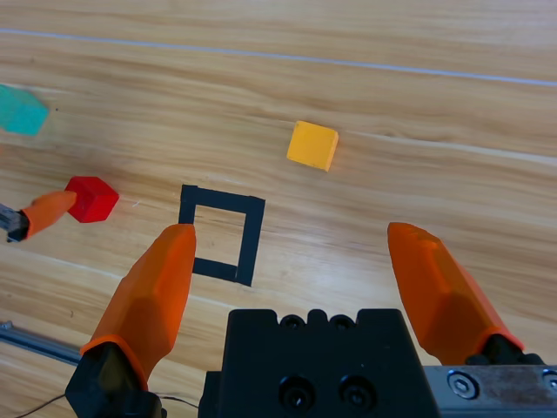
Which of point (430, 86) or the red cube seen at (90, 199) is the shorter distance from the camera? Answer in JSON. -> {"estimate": "point (430, 86)"}
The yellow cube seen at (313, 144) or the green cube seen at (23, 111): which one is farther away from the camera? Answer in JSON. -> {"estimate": "green cube"}
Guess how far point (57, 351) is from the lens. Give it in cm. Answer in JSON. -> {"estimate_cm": 44.9}
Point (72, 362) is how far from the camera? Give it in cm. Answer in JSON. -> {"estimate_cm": 44.4}
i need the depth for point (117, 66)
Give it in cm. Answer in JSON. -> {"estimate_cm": 40.7}
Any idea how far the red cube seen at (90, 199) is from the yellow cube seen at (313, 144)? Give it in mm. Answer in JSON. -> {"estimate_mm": 258}
